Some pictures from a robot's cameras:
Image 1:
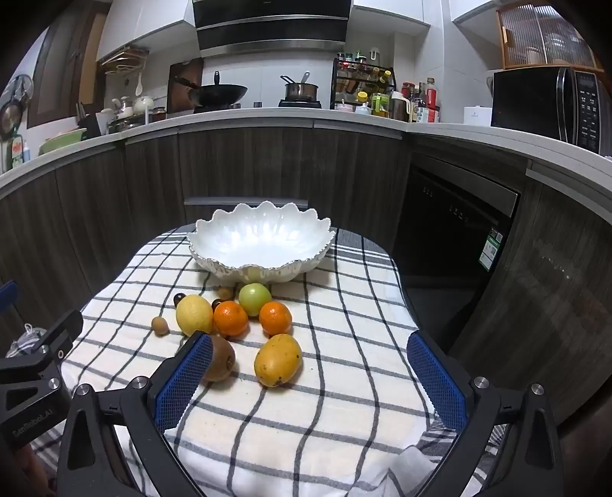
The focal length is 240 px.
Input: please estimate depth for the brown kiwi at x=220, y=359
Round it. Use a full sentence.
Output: The brown kiwi at x=220, y=359 has a depth from the camera of 22 centimeters.
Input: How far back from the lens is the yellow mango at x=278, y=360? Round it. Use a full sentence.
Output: The yellow mango at x=278, y=360 lies at roughly 23 centimeters from the camera.
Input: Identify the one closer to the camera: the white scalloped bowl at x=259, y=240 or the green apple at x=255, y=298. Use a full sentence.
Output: From the camera's viewpoint, the closer of the white scalloped bowl at x=259, y=240 and the green apple at x=255, y=298 is the green apple.
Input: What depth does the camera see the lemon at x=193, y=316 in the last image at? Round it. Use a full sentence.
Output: The camera is separated from the lemon at x=193, y=316 in the last image by 26 centimeters.
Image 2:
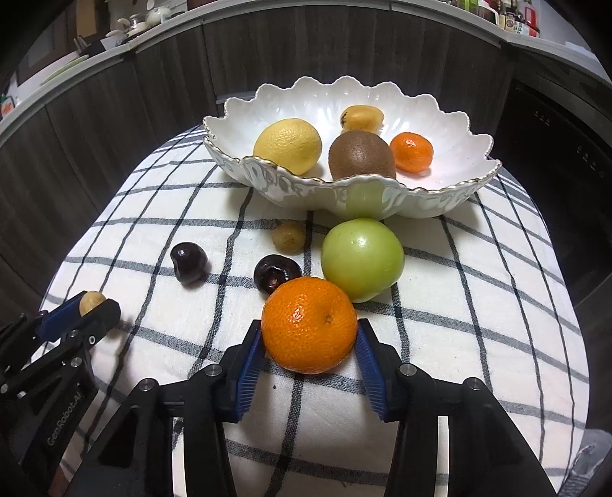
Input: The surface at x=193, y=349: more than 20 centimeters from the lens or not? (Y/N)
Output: N
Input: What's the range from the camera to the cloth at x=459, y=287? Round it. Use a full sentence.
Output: The range from the camera to the cloth at x=459, y=287 is 15 centimeters.
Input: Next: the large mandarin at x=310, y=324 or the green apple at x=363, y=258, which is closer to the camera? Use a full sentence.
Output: Of the two, the large mandarin at x=310, y=324 and the green apple at x=363, y=258, the one nearest the camera is the large mandarin.
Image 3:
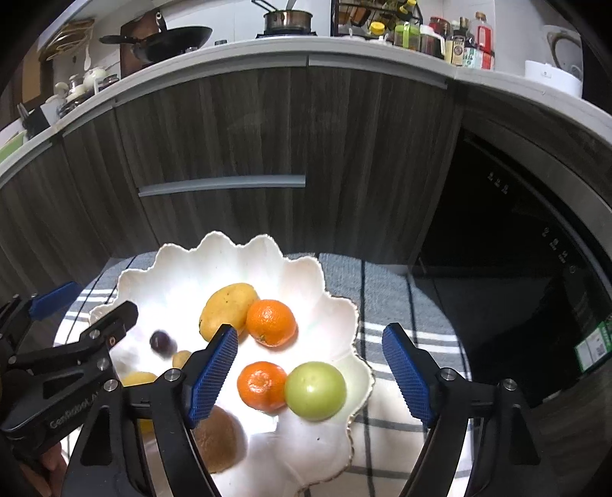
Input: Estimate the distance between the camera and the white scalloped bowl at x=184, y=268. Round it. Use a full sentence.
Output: The z-distance from the camera to the white scalloped bowl at x=184, y=268 is 25 centimeters.
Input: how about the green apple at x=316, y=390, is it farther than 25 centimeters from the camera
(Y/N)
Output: N
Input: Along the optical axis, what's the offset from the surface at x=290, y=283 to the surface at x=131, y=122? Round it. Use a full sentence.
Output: The distance from the camera to the surface at x=131, y=122 exceeds that to the surface at x=290, y=283 by 22 centimeters.
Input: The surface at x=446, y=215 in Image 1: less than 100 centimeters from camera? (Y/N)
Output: Y
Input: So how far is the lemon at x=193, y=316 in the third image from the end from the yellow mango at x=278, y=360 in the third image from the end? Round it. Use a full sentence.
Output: The lemon at x=193, y=316 in the third image from the end and the yellow mango at x=278, y=360 in the third image from the end sit about 12 centimeters from each other.
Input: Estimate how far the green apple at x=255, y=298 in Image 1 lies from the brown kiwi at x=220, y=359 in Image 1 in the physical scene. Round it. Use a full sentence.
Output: From the brown kiwi at x=220, y=359 in Image 1 to the green apple at x=255, y=298 in Image 1 it is 11 centimeters.
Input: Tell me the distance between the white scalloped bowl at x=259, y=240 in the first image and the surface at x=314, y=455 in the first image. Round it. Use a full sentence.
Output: Going straight from the white scalloped bowl at x=259, y=240 in the first image to the surface at x=314, y=455 in the first image covers 44 centimeters.
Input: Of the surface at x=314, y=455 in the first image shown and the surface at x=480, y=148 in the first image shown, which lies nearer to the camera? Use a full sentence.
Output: For the surface at x=314, y=455 in the first image shown versus the surface at x=480, y=148 in the first image shown, closer to the camera is the surface at x=314, y=455 in the first image shown.
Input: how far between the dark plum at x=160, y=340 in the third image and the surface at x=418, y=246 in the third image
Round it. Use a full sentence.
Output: As the crow flies, the dark plum at x=160, y=340 in the third image to the surface at x=418, y=246 in the third image is 80 centimeters.
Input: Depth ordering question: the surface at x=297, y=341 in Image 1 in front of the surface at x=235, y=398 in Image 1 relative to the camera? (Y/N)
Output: N
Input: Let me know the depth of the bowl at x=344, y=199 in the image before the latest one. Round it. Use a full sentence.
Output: The distance between the lens and the bowl at x=344, y=199 in the image before the latest one is 12 centimeters.
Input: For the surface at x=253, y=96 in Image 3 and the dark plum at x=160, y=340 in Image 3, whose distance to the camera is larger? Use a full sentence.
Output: As for the surface at x=253, y=96 in Image 3 and the dark plum at x=160, y=340 in Image 3, the farther away is the surface at x=253, y=96 in Image 3.
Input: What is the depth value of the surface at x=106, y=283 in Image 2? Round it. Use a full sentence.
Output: The depth at the surface at x=106, y=283 in Image 2 is 15 centimeters.
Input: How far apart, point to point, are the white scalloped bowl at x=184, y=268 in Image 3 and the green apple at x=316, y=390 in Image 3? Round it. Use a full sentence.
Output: The real-world distance between the white scalloped bowl at x=184, y=268 in Image 3 and the green apple at x=316, y=390 in Image 3 is approximately 20 centimeters.
